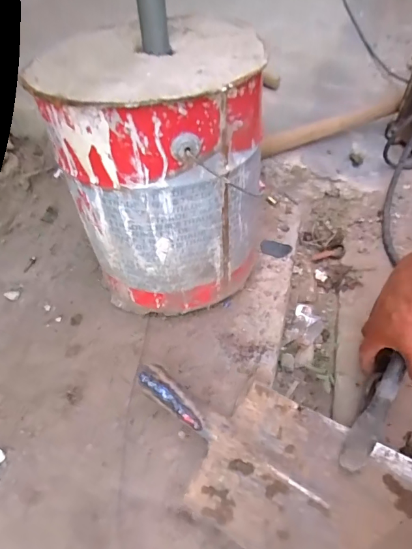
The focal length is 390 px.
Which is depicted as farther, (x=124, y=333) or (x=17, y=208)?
(x=17, y=208)

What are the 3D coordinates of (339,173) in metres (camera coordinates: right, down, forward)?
(0.271, -0.205, 0.793)

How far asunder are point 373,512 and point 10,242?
0.75 m

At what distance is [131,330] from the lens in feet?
2.07

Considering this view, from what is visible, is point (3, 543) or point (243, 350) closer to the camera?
point (3, 543)

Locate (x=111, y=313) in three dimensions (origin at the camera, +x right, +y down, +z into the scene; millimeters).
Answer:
(-158, 65, 655)

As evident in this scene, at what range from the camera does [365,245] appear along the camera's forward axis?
726 millimetres

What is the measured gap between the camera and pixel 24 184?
0.84 m

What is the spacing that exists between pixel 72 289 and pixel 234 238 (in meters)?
0.32

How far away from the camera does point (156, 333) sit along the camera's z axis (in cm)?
62.8

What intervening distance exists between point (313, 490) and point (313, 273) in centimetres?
35.7

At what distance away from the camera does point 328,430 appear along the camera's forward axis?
1.666 feet

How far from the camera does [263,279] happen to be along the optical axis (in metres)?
0.68

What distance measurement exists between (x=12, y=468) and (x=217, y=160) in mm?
471

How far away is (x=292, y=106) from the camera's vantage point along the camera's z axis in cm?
92.9

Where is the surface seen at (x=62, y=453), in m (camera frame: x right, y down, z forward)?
(-0.192, 0.239, 0.523)

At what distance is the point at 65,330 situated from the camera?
0.65m

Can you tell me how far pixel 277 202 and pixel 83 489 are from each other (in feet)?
1.96

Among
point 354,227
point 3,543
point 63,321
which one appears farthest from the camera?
point 354,227

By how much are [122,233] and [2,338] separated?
32.4 cm

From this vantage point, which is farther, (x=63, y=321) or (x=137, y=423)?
(x=63, y=321)

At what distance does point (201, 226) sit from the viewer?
19.59 inches

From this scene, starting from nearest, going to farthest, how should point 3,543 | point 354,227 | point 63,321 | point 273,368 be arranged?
point 3,543 → point 273,368 → point 63,321 → point 354,227
